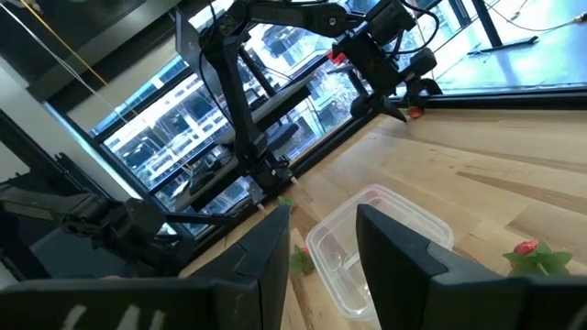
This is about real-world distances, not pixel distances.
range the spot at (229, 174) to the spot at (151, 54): 278.7 centimetres
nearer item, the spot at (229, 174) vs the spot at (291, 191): The spot at (291, 191)
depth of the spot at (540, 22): 260.2 centimetres
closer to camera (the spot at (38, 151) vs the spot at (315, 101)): The spot at (38, 151)
